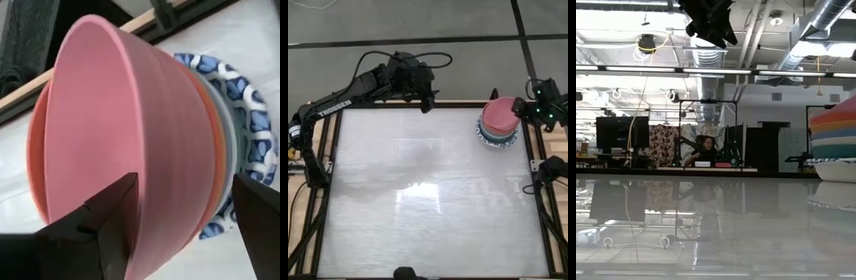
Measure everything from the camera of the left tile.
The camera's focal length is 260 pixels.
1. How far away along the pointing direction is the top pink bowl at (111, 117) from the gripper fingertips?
Estimated 9.9 centimeters.
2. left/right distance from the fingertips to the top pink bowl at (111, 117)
Just about 5.1 centimeters to the left.
